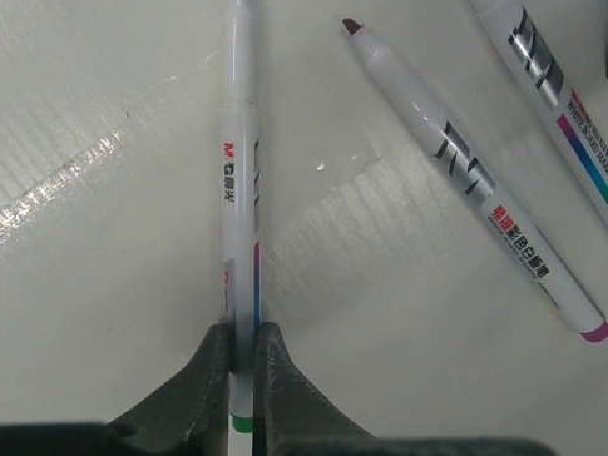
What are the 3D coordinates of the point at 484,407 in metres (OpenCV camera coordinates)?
(0.065, 0.065, 0.176)

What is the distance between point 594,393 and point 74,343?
7.23 inches

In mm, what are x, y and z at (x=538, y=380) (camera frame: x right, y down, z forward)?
(84, 55, 176)

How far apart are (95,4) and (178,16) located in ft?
0.064

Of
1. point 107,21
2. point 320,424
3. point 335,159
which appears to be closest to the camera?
point 320,424

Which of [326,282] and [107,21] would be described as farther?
[326,282]

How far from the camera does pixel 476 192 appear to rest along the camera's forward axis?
0.474 ft

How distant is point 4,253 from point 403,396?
133 mm

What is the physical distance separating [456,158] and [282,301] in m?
0.065

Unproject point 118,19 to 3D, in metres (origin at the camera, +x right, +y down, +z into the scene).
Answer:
(-0.045, -0.050, 0.116)

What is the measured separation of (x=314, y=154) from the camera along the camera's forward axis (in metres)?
0.135

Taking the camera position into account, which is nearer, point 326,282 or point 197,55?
point 197,55

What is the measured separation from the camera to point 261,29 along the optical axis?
0.402ft

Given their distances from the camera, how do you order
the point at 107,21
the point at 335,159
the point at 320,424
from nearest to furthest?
the point at 320,424 → the point at 107,21 → the point at 335,159

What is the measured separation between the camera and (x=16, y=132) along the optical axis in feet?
0.391

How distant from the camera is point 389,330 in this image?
158mm

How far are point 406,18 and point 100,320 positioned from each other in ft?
0.388

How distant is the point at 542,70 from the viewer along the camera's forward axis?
0.134 m

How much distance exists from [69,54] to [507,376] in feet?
0.554

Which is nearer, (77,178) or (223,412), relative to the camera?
(223,412)

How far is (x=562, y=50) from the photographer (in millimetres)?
139

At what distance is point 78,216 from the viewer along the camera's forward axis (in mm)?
128

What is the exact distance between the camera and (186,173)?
0.428ft
